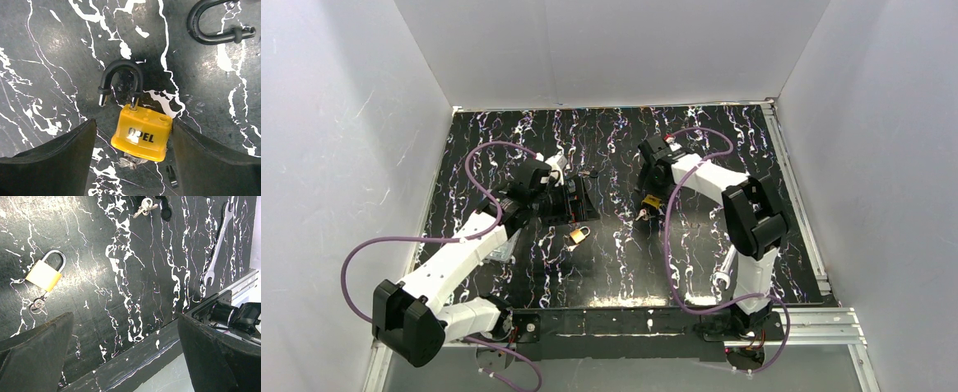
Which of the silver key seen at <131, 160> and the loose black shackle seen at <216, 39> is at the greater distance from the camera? The silver key.
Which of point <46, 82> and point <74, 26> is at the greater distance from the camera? Point <46, 82>.
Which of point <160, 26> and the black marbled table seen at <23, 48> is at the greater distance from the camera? The black marbled table seen at <23, 48>.
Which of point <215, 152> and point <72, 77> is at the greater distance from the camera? Point <72, 77>.
